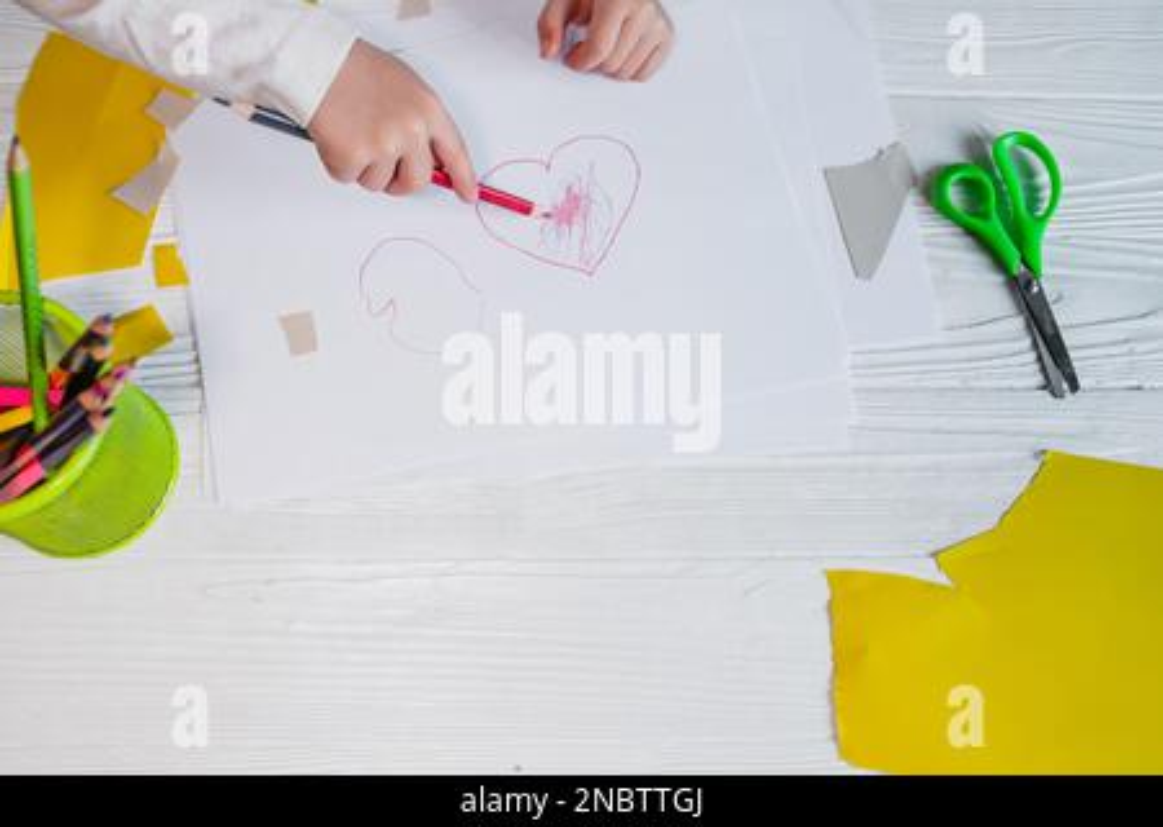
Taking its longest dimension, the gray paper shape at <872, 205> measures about 0.067 m.
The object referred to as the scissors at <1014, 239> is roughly 0.134 m long.
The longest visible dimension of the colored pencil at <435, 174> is 0.171 m.
